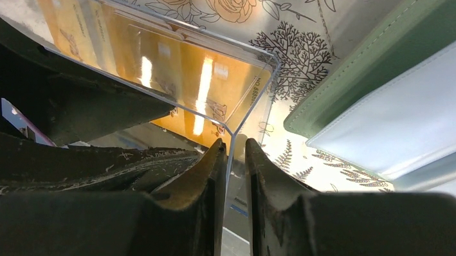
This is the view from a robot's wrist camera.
gripper to the sage-green card holder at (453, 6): go left or go right?
right
